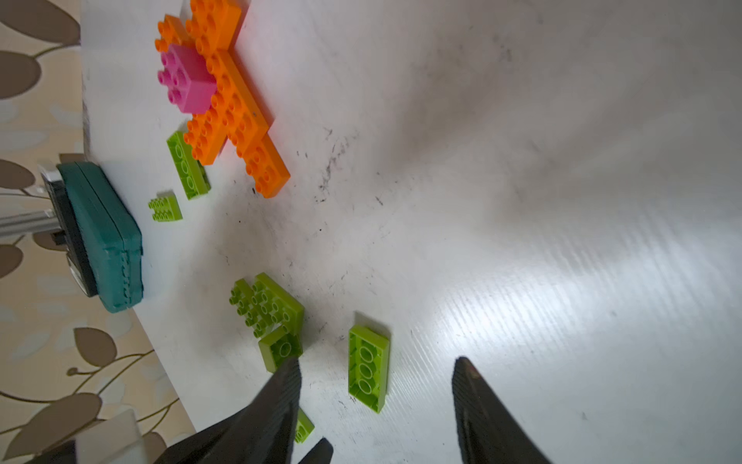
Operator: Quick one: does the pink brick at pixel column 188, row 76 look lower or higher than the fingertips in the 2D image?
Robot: higher
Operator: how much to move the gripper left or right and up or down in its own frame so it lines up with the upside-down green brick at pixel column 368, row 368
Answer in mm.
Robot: 9 to the left, 101 down
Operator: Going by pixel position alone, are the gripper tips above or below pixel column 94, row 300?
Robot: below
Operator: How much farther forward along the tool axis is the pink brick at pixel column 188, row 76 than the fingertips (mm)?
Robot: 145
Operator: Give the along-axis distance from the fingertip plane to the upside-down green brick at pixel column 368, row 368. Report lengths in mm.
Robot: 77
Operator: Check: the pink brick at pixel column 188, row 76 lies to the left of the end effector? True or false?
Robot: true
